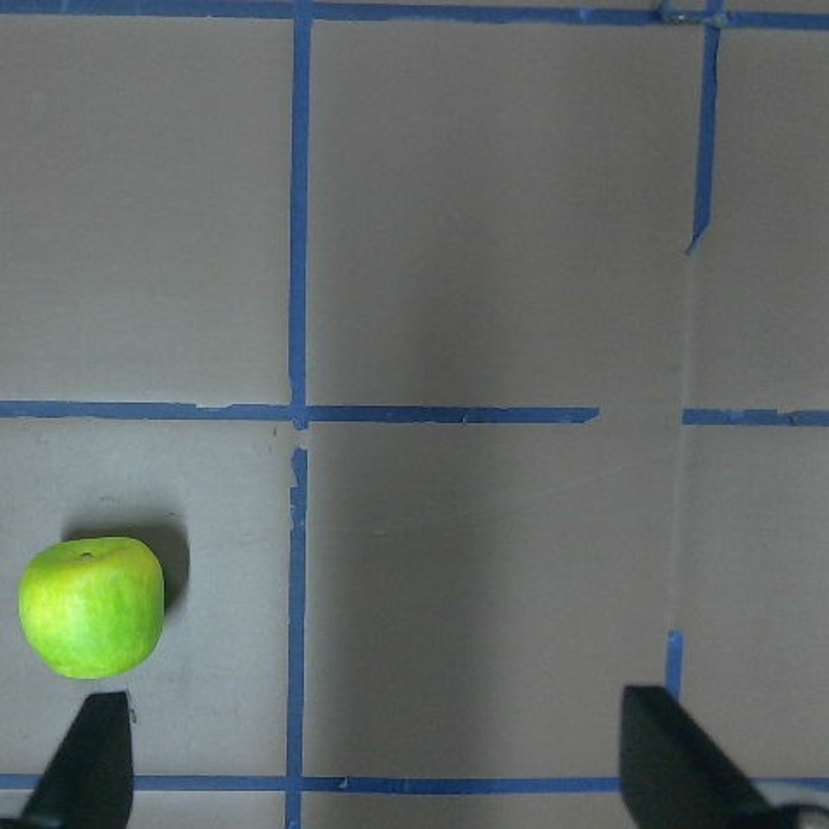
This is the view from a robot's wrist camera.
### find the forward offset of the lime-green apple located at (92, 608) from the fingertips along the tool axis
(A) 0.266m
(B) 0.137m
(A) 0.266m

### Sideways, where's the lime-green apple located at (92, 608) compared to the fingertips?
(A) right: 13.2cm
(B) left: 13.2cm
(B) left: 13.2cm

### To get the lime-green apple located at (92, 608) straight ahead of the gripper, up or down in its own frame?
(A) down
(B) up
(A) down

